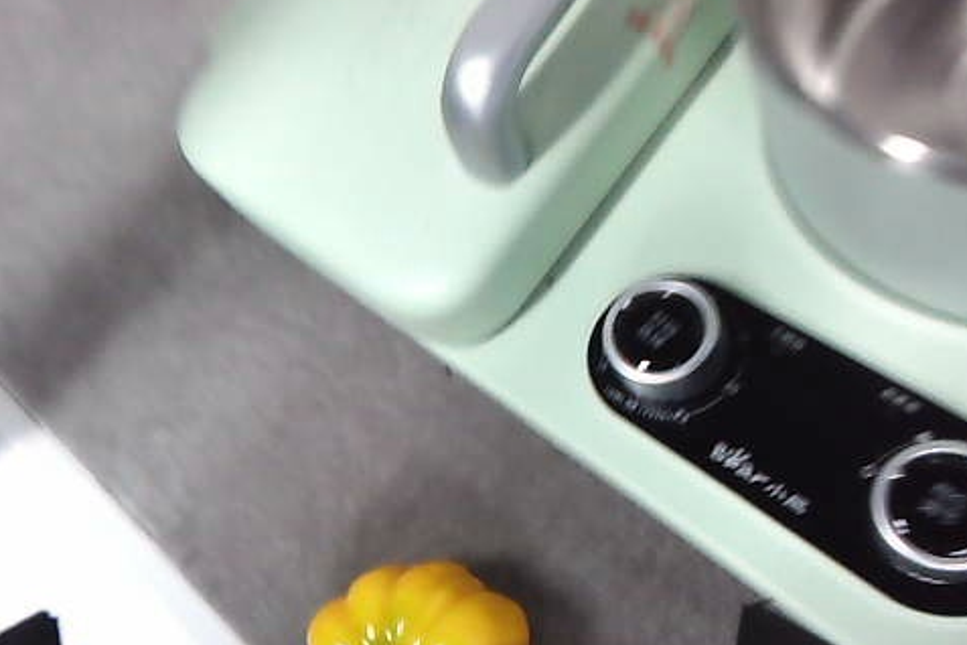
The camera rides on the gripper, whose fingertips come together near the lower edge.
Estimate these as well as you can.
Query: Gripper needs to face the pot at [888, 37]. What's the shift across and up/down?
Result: Move 14.6cm right and 7.9cm up.
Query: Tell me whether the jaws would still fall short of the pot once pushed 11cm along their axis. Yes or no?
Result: yes
